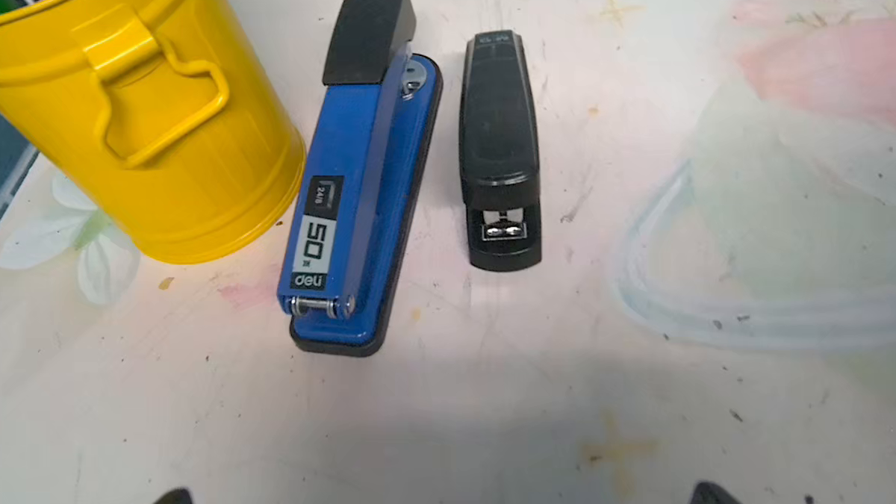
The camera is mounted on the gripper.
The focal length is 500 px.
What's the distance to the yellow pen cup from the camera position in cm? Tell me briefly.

Measured from the camera, the yellow pen cup is 14.8 cm away.

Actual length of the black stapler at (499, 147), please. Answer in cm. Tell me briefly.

The longest side of the black stapler at (499, 147) is approximately 10.6 cm.

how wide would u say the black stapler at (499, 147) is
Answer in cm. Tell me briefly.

Edge to edge, the black stapler at (499, 147) spans 2.9 cm.

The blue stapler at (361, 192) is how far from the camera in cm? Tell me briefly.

In camera coordinates, the blue stapler at (361, 192) has a depth of 17.6 cm.

